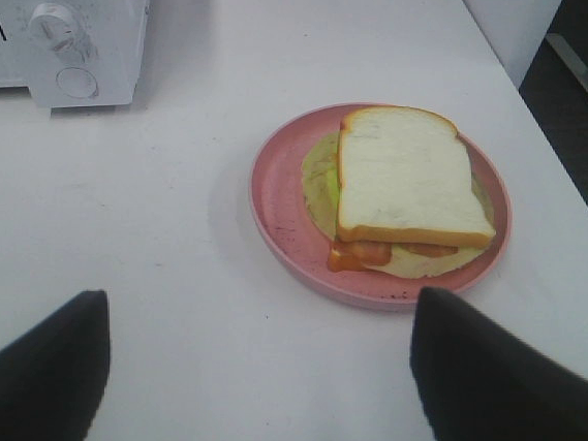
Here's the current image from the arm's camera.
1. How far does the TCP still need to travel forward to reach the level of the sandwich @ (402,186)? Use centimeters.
Estimated 26.4 cm.
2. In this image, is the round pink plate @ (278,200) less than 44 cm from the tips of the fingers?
Yes
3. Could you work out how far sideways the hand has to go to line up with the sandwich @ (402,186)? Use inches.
I'd say 4.5 in right.
